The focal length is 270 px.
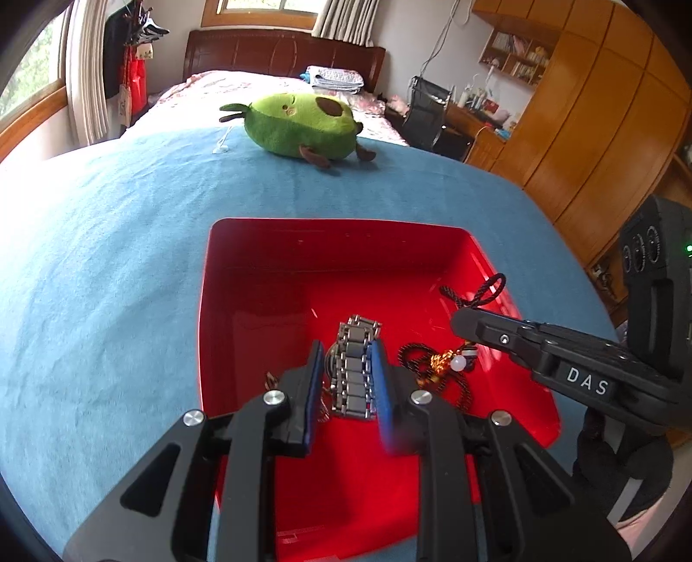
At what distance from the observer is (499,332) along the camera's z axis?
0.126m

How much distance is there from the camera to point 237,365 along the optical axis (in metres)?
0.187

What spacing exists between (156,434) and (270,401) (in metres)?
0.146

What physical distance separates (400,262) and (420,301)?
4.7cm

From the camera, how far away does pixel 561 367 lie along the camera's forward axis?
0.075m

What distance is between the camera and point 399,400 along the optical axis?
0.266ft

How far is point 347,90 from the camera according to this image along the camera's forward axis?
173.2cm

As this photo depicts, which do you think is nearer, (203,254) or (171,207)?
(203,254)

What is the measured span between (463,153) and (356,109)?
100.5 cm

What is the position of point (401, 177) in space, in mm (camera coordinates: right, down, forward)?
(94, -189, 434)

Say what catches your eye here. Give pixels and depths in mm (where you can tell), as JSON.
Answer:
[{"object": "silver metal watch band", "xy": [353, 368]}, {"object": "blue bedspread", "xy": [108, 259]}, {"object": "green avocado plush toy", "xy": [302, 123], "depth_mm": 331}, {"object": "red tray", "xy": [337, 241], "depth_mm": 235}]

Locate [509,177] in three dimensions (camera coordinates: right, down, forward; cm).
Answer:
(125.0, -82.8, 166.3)

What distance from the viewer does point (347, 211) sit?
0.332 metres

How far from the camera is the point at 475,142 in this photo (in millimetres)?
1900

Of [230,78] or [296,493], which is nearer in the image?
[296,493]

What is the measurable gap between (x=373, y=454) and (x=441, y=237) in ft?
0.704

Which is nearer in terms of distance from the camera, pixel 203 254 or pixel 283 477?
pixel 283 477

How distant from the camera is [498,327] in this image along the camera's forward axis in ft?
0.426
